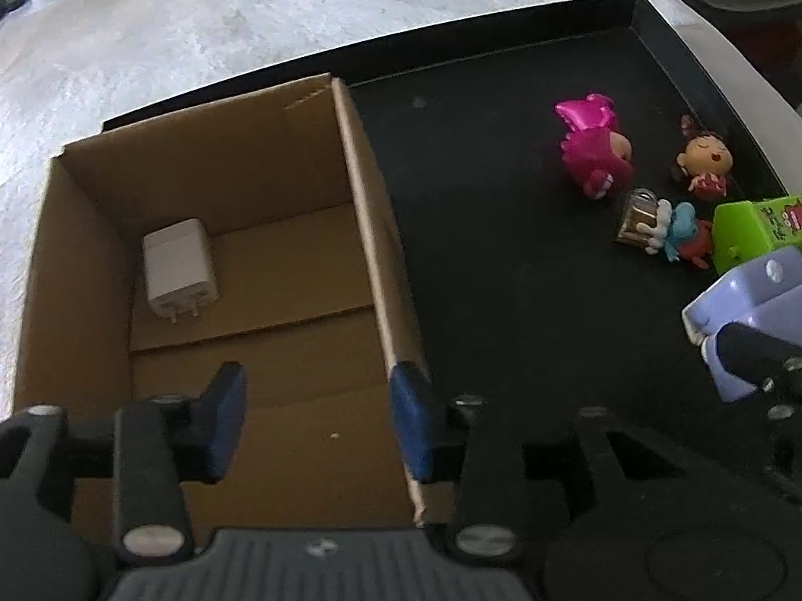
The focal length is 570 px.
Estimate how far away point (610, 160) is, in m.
0.277
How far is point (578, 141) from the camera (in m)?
0.291
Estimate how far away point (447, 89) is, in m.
0.367
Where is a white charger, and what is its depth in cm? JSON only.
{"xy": [180, 279], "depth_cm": 29.3}
